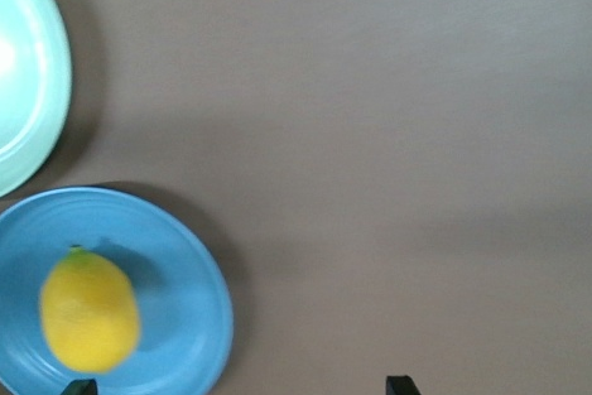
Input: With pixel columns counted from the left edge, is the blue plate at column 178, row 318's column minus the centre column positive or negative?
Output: negative
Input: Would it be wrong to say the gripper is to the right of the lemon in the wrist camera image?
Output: no
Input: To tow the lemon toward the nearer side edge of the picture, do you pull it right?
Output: no
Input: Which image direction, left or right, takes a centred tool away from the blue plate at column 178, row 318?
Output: right
